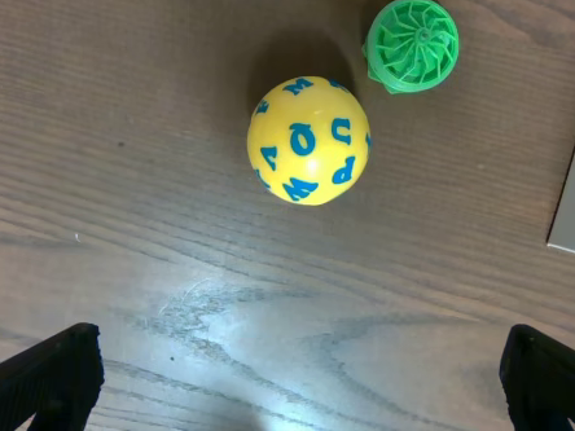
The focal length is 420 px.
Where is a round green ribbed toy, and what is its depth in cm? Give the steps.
Pixel: (412, 44)
Endpoints: (364, 45), (457, 45)
Apparent size = 457 - 364 = 93 px
True size ≈ 5.1 cm
Depth = focal length × true size / apparent size = 420 × 5.1 / 93 = 23.0 cm
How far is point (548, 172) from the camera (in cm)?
26.8
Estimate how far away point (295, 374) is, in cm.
26.9
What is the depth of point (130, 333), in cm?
25.9
